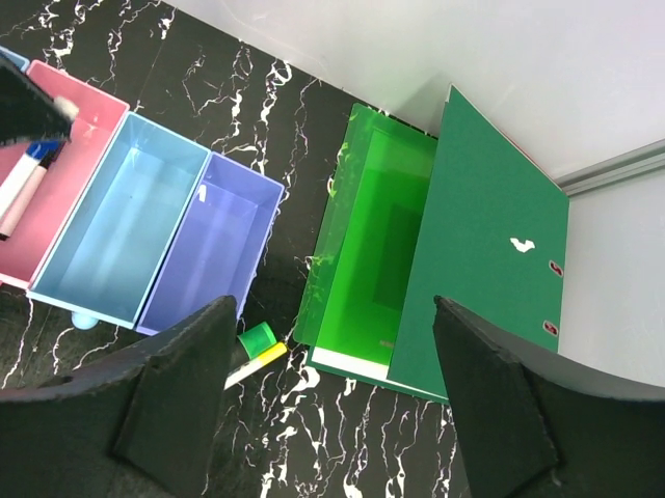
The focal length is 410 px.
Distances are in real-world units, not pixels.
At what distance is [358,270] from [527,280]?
200 mm

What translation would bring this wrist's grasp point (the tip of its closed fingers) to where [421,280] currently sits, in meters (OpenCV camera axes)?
(0.079, 0.006, 0.223)

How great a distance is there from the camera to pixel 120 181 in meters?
0.391

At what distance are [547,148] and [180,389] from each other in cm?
59.4

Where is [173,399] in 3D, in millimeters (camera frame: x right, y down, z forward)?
(-38, 34, 95)

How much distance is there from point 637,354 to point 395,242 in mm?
308

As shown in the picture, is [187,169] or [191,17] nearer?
[187,169]

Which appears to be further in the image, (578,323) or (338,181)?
(578,323)

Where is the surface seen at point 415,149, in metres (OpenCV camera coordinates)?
(0.107, -0.142, 0.557)

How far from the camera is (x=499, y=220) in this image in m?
0.458

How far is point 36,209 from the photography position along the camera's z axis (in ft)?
1.174

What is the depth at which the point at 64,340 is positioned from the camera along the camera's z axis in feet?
1.163

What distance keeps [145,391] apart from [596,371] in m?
0.091

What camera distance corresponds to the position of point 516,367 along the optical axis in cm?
8.3

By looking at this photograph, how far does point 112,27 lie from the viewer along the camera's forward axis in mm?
417

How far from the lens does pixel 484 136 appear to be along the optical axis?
1.514 ft

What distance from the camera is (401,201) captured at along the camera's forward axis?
530 mm

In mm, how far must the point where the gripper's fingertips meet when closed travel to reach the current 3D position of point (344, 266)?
333

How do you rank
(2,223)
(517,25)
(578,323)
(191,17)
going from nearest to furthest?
(2,223)
(517,25)
(191,17)
(578,323)

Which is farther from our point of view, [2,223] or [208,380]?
[2,223]

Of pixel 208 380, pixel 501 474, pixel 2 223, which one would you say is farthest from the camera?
pixel 2 223

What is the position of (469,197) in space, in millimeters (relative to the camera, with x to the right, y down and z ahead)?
(140, -59, 429)

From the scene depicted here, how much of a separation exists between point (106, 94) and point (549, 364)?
376 mm

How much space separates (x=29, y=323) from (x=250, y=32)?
0.375 m

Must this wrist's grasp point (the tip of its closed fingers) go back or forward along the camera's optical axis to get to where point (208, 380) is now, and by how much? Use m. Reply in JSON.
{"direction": "back", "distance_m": 0.029}

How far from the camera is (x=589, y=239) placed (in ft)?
1.852

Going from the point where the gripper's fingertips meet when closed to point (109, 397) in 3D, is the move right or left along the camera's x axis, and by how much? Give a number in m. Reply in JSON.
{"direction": "left", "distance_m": 0.037}
